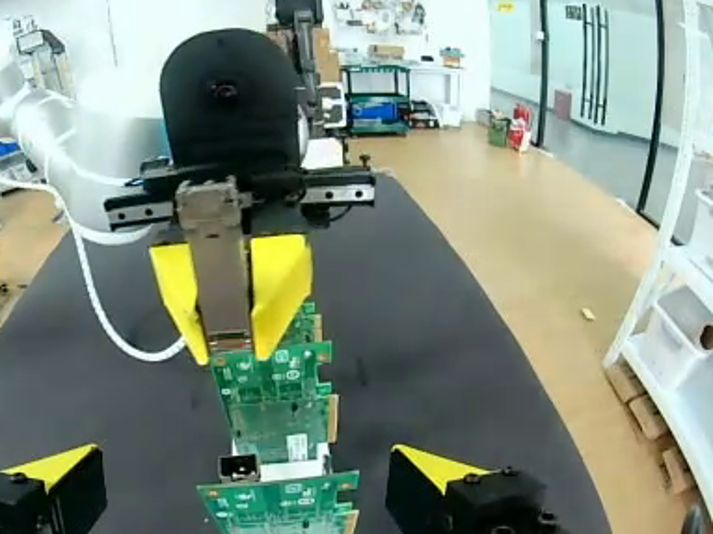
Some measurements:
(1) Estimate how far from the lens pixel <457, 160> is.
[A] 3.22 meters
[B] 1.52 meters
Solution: [A]
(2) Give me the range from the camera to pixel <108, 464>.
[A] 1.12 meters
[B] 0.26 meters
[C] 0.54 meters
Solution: [B]
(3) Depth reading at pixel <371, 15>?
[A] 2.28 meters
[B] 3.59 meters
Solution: [B]
